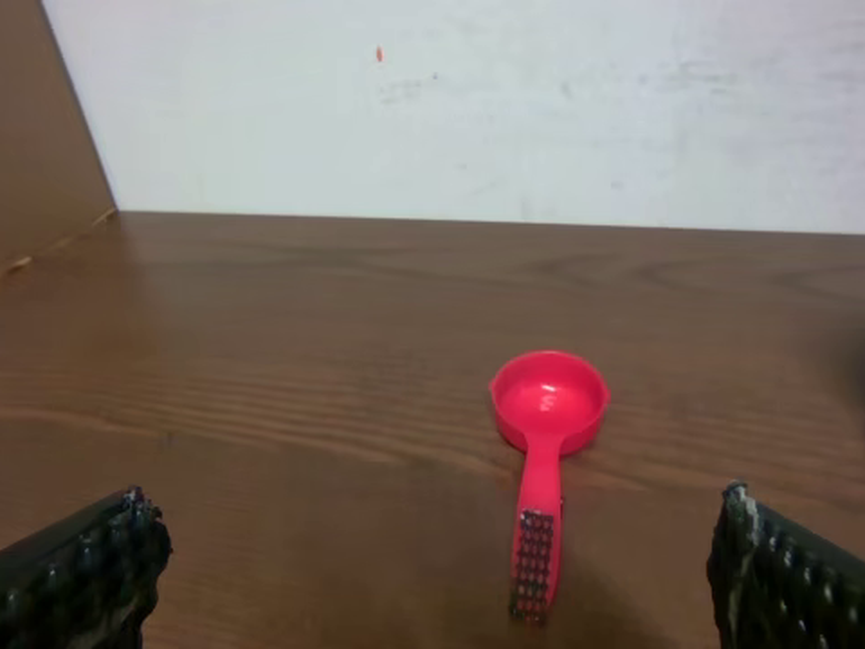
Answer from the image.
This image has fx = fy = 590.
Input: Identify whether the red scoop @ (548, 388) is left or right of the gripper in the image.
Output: Right
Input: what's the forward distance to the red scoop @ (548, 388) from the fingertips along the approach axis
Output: Approximately 9.1in
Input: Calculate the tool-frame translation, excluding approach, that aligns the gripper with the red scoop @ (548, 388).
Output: 2.5in to the right, 4.7in down
